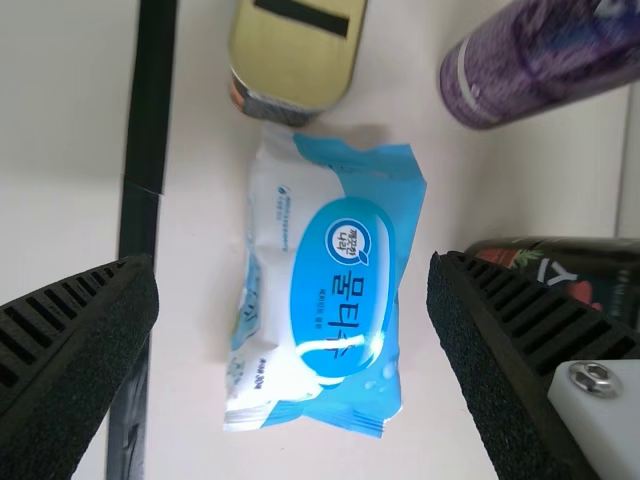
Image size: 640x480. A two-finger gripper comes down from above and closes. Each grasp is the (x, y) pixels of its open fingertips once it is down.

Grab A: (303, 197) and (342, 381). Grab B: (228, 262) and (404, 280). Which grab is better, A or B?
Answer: B

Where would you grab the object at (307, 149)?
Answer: [[225, 286], [409, 296]]

